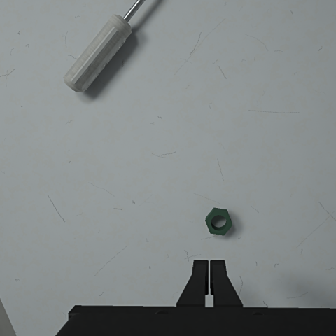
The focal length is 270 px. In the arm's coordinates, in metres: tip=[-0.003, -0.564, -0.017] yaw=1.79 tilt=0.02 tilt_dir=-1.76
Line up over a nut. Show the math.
Nut: pixel (218, 229)
Where the gripper would land: (210, 232)
Gap right in the picture ≈ 0.006 m
Gap up in the picture ≈ 0.005 m
Picture right, in the arm's axes = (cos(yaw), sin(yaw)) = (cos(1.79), sin(1.79)) = (-0.217, 0.976)
Picture up, in the arm's axes = (-sin(yaw), cos(yaw)) = (-0.976, -0.217)
Move = gap right × picture right + gap up × picture up = 0.006 × (-0.217, 0.976) + 0.005 × (-0.976, -0.217) = (-0.006, 0.005) m
Goal = tip + move = (-0.003, -0.564) + (-0.006, 0.005) = (-0.009, -0.559) m
Length of the move = √((-0.006)² + 0.005²) = 0.008 m
Lined up already (within 0.02 m)? 0.008 < 0.02, so yes
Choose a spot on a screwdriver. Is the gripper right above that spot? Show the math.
Screwdriver: pixel (100, 50)
Where the gripper would land: (210, 232)
Gap right in the picture ≈ -0.083 m
Gap up in the picture ≈ 0.144 m
Picture right, in the arm's axes = (cos(yaw), sin(yaw)) = (cos(1.79), sin(1.79)) = (-0.217, 0.976)
Picture up, in the arm's axes = (-sin(yaw), cos(yaw)) = (-0.976, -0.217)
Move = gap right × picture right + gap up × picture up = -0.083 × (-0.217, 0.976) + 0.144 × (-0.976, -0.217) = (-0.123, -0.112) m
Goal = tip + move = (-0.003, -0.564) + (-0.123, -0.112) = (-0.126, -0.676) m
Length of the move = √((-0.123)² + (-0.112)²) = 0.166 m
Lined up (within 0.02 m)? 0.166 ≥ 0.02, so no
